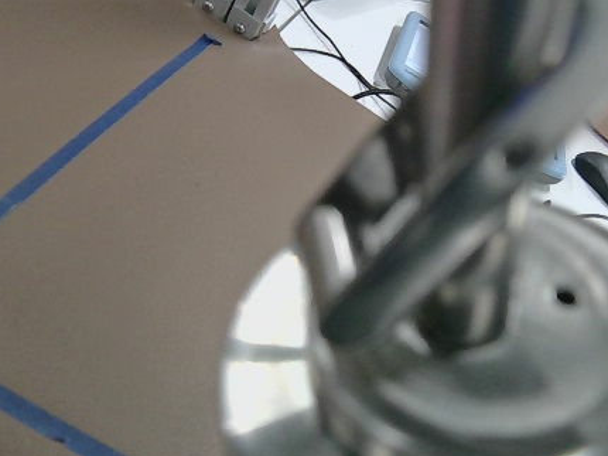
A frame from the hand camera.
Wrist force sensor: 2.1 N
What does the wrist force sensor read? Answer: The wrist force sensor reads 2.1 N.
Depth-wise, point 385,289 or point 267,206: which comes first? Answer: point 385,289
Tell me the distance from the viewpoint to point 160,13. A rough figure will do. Answer: about 22 in
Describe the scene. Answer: A large, blurry, shiny metallic object fills the right side of the view, close to the camera. Behind it is a brown surface marked with strips of blue tape. Dark cables and some pale equipment sit on a white surface near the top.
Tell which is farther away: the point located at 489,401 or point 359,128. Answer: point 359,128
How far would I have to move to get from the point located at 489,401 to point 423,310 in a straight line? A rough figure will do. Answer: about 1 in
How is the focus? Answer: The close metallic object is badly blurred, while the background is sharper.
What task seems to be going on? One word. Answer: Unclear
